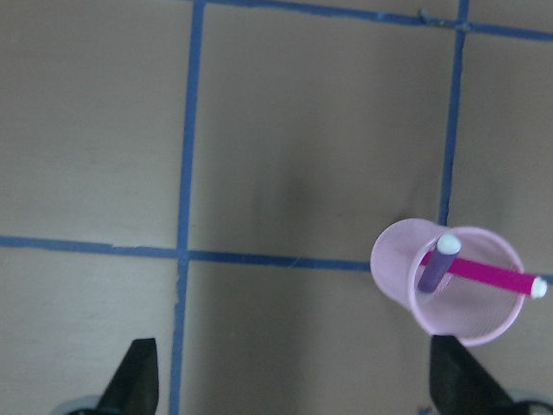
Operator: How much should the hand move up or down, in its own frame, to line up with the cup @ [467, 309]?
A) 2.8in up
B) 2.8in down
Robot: B) 2.8in down
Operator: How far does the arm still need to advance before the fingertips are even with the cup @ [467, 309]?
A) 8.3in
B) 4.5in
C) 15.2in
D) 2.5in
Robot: A) 8.3in
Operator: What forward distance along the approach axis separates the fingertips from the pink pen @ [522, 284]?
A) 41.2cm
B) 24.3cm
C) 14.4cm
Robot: C) 14.4cm
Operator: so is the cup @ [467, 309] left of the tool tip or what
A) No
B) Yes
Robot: A) No
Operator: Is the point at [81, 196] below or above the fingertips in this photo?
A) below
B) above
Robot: B) above
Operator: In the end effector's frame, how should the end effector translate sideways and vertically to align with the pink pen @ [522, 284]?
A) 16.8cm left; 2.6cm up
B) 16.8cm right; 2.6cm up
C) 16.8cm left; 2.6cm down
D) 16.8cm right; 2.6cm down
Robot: D) 16.8cm right; 2.6cm down
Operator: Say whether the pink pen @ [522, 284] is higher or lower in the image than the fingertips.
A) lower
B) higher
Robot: B) higher
